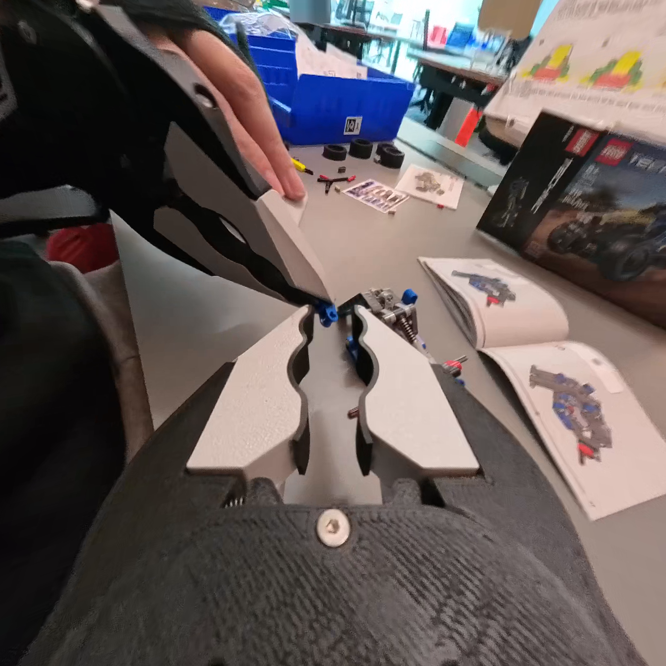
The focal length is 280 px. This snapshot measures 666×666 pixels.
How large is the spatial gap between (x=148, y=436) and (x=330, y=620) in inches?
8.19

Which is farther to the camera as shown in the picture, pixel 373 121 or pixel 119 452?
pixel 373 121

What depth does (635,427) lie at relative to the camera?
0.215 meters

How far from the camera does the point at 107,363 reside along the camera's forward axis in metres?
0.210

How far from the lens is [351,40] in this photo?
2.718 m

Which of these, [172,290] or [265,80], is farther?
[265,80]

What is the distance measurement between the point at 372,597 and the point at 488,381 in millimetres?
226

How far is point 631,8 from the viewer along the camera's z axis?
34.9cm

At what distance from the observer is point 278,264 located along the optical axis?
14.0 centimetres

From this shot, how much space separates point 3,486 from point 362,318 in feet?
0.611

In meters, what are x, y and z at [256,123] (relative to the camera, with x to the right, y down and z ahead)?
(-0.037, -0.103, 0.137)

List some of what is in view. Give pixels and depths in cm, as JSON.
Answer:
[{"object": "toy model", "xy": [391, 310], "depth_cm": 19.8}, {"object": "table", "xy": [378, 238], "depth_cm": 35.4}, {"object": "small blue connector", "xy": [327, 316], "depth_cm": 15.7}]

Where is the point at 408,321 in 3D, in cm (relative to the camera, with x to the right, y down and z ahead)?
(5.1, -0.8, 19.0)

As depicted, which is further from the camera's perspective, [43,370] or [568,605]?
[43,370]

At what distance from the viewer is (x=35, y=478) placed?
145 mm

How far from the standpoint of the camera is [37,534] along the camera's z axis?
5.38 inches

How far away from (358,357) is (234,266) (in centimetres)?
9.0

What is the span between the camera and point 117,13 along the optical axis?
0.096 meters
